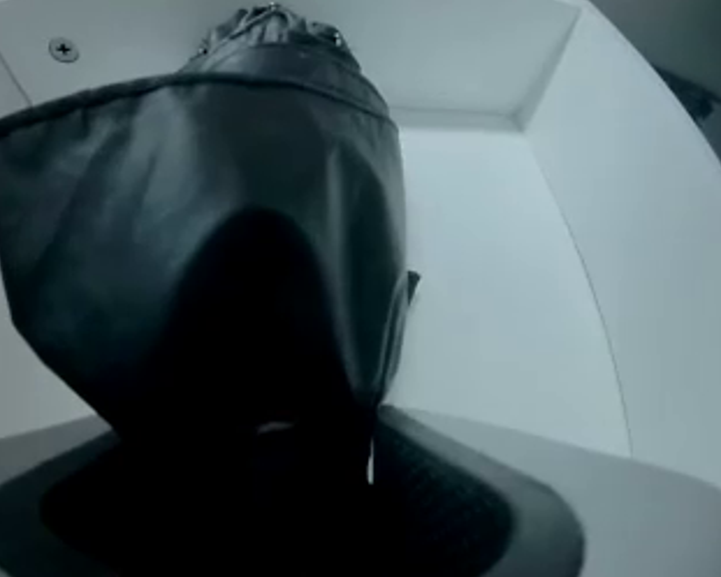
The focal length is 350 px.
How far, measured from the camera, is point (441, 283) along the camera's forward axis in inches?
5.95

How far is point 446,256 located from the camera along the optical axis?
0.156 meters

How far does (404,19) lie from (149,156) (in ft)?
0.441

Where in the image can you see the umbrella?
[209,230]

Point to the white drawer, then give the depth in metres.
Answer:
(539, 276), 0.165 metres

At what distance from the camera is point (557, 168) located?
17.9cm

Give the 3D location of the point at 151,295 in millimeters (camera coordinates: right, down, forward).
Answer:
(-35, 2, 53)

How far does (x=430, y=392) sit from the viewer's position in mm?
135

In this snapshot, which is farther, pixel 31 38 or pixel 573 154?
pixel 573 154

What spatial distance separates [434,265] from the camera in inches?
6.02

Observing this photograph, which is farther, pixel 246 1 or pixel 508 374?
pixel 508 374

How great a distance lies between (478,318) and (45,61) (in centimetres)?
22.4

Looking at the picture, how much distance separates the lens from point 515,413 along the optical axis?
14.1 cm

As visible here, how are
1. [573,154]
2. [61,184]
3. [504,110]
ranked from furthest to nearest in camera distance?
1. [504,110]
2. [573,154]
3. [61,184]

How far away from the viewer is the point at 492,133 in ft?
0.625

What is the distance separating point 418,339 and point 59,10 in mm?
198

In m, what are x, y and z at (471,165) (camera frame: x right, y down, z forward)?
(0.059, -0.061, 0.178)

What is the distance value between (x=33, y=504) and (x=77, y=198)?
0.060 metres

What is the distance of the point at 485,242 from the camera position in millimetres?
164
